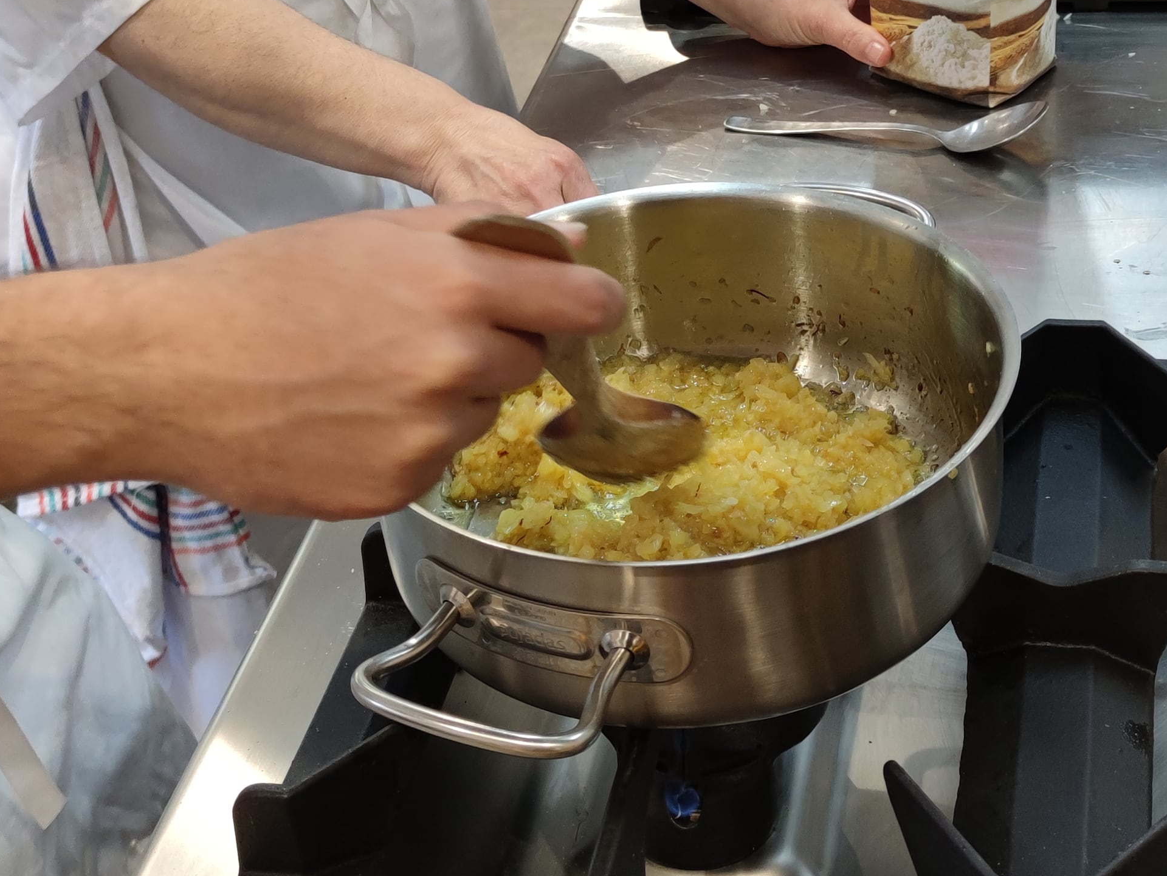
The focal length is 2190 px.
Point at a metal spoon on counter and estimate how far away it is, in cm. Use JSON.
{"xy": [911, 134], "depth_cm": 126.5}
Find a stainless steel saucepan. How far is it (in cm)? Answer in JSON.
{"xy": [756, 600], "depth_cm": 75.7}
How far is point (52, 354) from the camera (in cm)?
78.6
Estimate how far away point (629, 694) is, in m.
0.787
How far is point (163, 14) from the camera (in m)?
1.273
